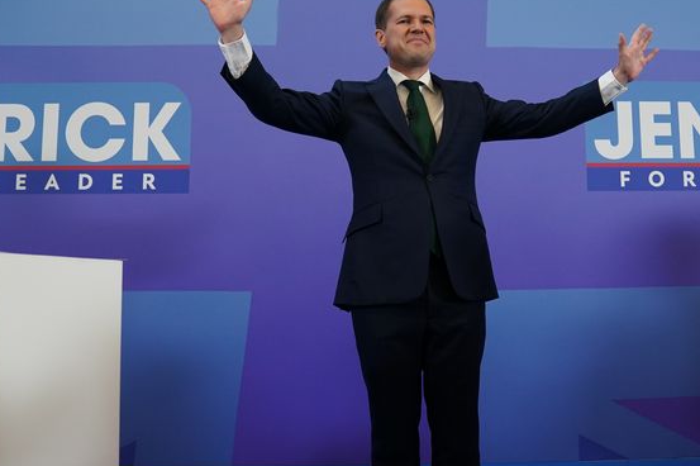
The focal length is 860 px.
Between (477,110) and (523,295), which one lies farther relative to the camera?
(523,295)

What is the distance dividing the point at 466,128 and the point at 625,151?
1307 mm

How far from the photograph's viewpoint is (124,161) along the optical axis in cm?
349

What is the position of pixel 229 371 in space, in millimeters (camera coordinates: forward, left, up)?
(3369, 459, -533)

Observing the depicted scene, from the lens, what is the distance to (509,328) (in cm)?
334

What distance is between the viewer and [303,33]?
11.6ft

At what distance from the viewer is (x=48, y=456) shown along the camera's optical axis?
5.86 ft

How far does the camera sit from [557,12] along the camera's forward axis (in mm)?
3509

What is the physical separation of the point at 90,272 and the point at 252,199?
5.20 feet

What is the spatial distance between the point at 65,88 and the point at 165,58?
0.41 m

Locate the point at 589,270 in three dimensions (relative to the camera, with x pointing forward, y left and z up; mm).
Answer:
(3345, -949, -148)

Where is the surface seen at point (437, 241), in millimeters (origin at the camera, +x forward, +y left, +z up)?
(2228, -229, -21)

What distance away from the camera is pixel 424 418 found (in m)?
3.47

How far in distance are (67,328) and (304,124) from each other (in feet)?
2.62

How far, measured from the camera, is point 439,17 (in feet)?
11.5

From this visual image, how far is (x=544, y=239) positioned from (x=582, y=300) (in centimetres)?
28

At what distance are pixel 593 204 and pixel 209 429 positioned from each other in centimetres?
174

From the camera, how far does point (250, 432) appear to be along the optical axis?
334 cm

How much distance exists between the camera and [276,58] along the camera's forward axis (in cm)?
355

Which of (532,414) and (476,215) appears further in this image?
(532,414)

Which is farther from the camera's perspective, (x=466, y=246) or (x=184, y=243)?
(x=184, y=243)
